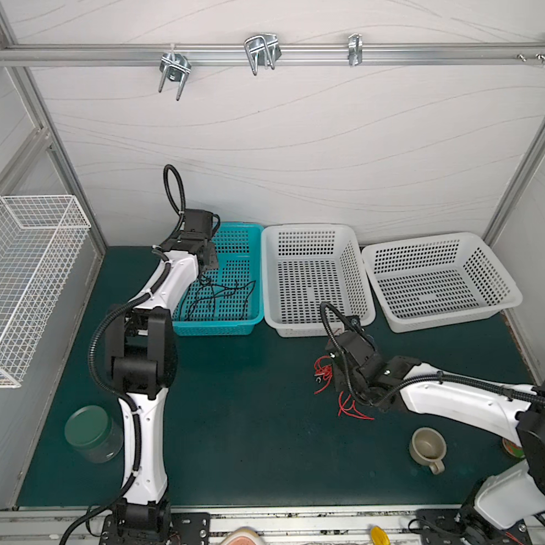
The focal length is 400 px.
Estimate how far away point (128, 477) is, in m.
0.64
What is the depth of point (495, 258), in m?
1.08
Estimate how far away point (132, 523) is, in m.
0.65
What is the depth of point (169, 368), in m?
0.62
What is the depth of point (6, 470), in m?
0.82
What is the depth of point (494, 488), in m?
0.61
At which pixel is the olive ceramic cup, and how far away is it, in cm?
(428, 446), 85.5 cm
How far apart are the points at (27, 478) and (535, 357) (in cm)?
123.2
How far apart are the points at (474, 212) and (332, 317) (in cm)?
67.4
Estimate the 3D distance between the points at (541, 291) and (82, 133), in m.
1.21
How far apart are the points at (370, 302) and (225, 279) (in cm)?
42.2
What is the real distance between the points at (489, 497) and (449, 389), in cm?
20.6
